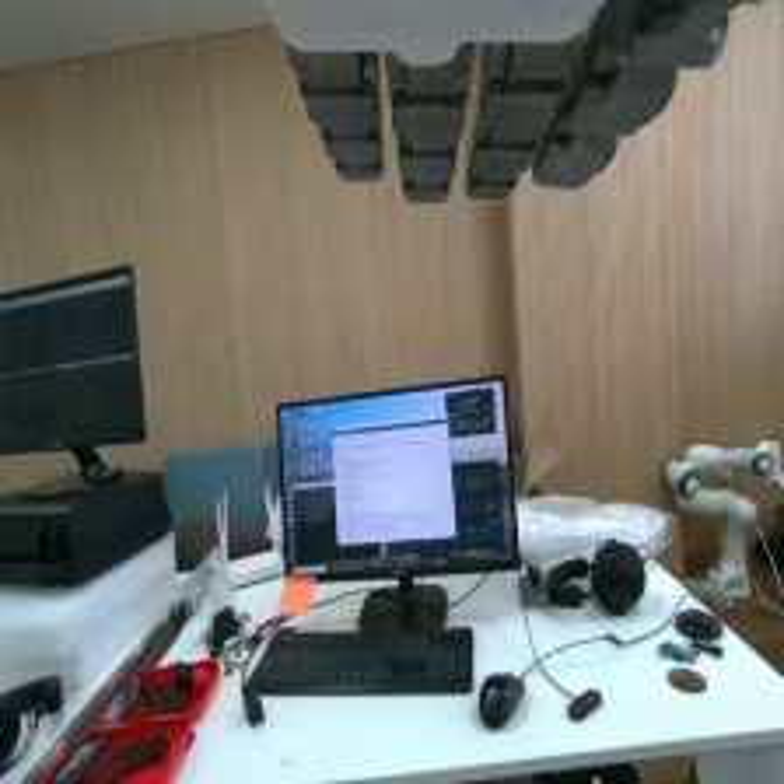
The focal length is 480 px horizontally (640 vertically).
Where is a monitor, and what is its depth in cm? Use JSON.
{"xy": [393, 488], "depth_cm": 109.7}
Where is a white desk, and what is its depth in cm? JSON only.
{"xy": [404, 743], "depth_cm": 77.3}
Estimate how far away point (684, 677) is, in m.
0.822
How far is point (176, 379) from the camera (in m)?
2.850
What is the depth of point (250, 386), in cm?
282.7
